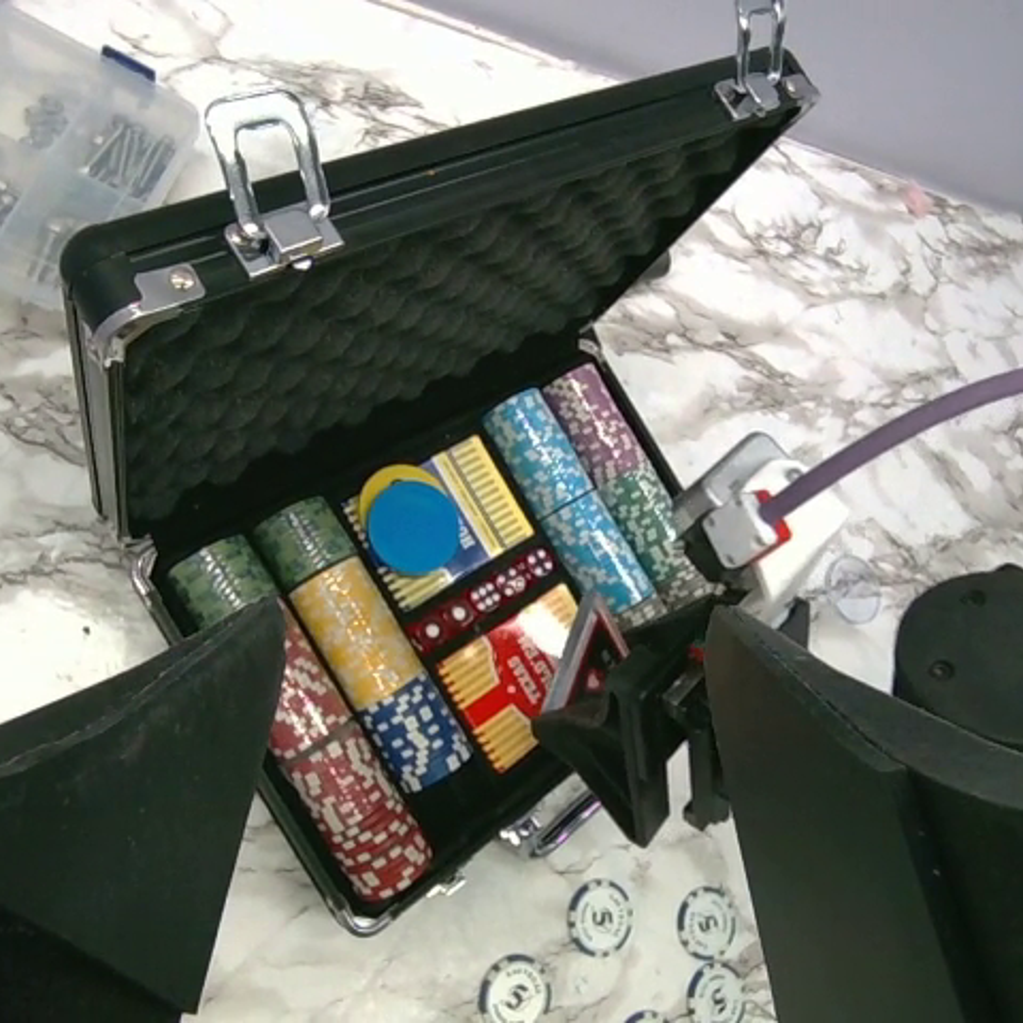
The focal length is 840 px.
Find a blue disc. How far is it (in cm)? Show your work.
Position in the image: (412, 516)
Edges: (413, 482), (413, 574)
Size in the image = 574 − 482 = 92 px
Physical size ≈ 4.8 cm
Distance = focal length × physical size / size in the image = 840 × 4.8 / 92 = 43.8 cm
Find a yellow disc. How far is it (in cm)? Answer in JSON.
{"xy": [393, 474], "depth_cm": 44.1}
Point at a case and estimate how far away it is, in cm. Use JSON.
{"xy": [303, 331], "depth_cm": 29.7}
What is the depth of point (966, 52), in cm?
64.2
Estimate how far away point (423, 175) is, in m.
0.24
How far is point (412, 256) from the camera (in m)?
0.29
